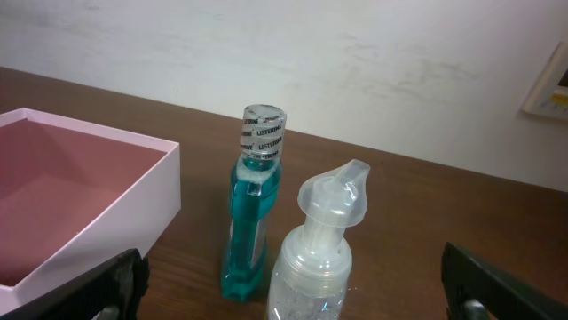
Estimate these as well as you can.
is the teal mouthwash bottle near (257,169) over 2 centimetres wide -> Yes
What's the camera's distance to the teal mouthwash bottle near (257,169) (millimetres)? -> Around 209 millimetres
